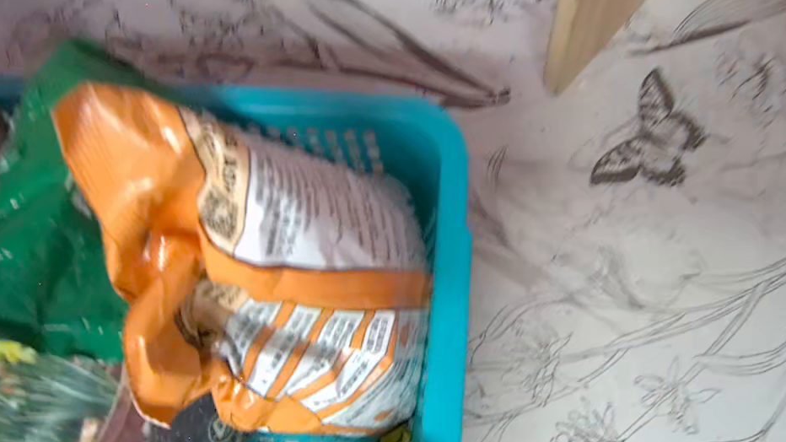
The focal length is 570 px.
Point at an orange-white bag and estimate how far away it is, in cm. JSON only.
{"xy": [266, 255], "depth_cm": 19.4}
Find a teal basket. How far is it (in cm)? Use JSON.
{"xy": [390, 135], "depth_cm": 29.4}
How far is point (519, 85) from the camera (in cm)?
39.8
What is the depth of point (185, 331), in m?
0.207
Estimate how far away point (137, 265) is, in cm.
19.4
